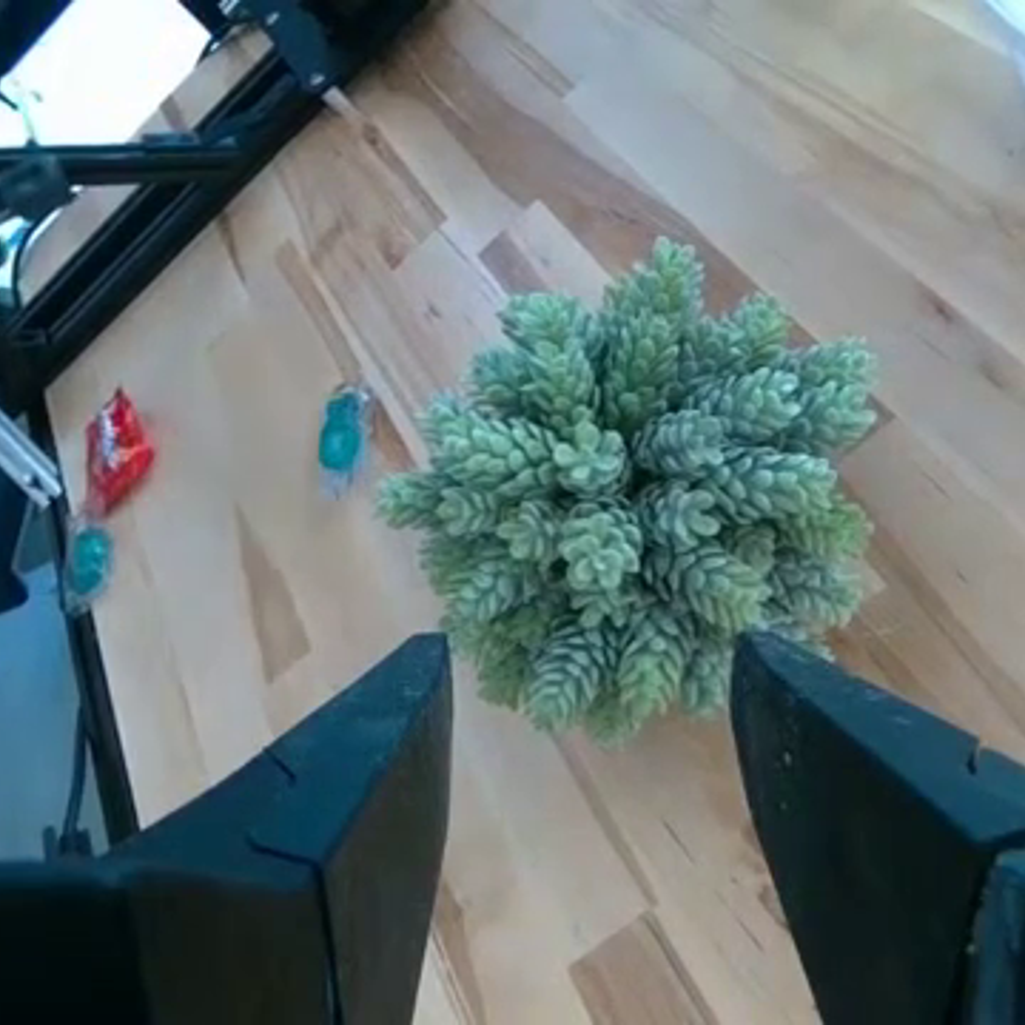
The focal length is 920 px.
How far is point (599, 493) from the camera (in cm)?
25.1
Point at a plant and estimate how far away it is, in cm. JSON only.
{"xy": [630, 511], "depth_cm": 25.2}
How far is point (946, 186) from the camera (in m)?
0.37
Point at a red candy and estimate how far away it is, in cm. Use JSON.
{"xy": [118, 445], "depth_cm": 59.8}
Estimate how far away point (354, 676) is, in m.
0.44
